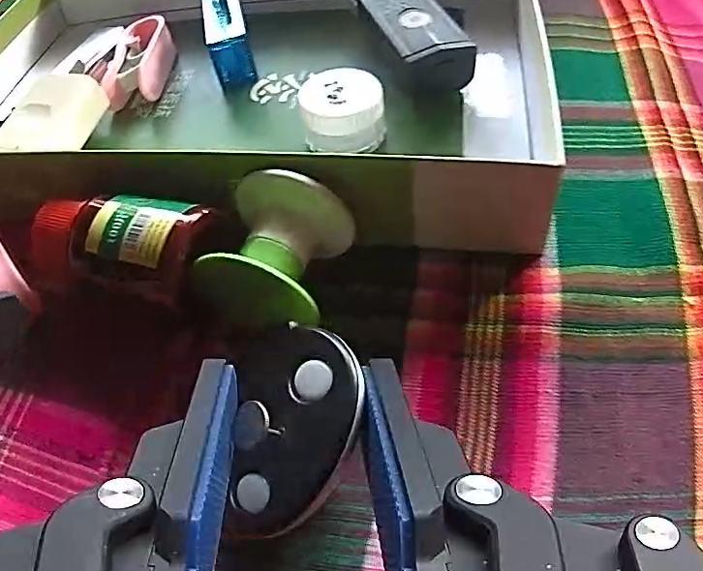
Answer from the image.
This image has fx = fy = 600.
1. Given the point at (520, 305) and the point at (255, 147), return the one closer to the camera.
point at (520, 305)
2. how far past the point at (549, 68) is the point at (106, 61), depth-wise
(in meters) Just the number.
0.057
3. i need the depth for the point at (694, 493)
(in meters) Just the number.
0.118
